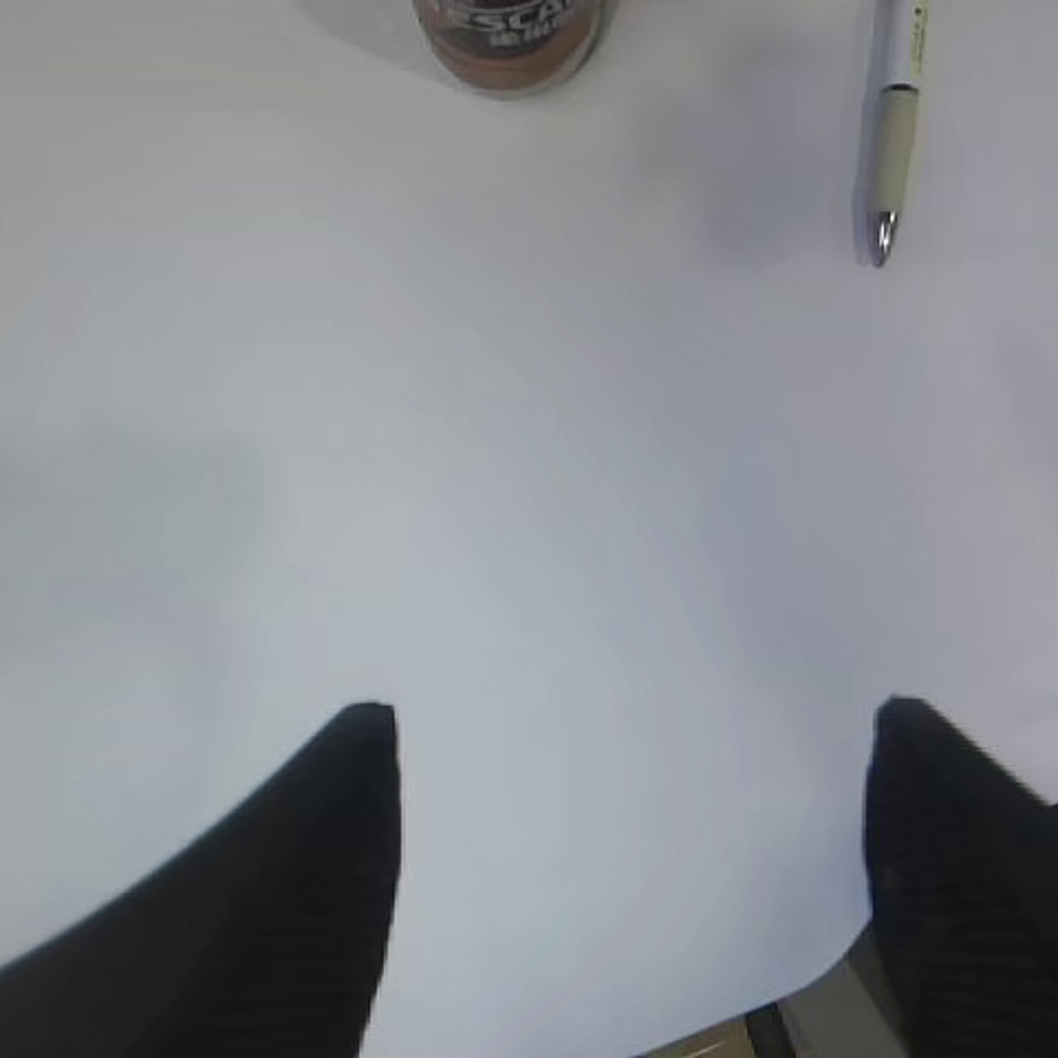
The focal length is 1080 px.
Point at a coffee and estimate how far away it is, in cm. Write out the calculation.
Pixel: (505, 45)
Edge pixels: (433, 48), (589, 48)
Size in pixels = 589 − 433 = 156 px
Physical size ≈ 4.6 cm
Depth = focal length × physical size / size in pixels = 1080 × 4.6 / 156 = 31.8 cm
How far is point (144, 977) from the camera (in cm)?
7.0
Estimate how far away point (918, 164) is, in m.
0.349
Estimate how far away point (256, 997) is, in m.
0.079
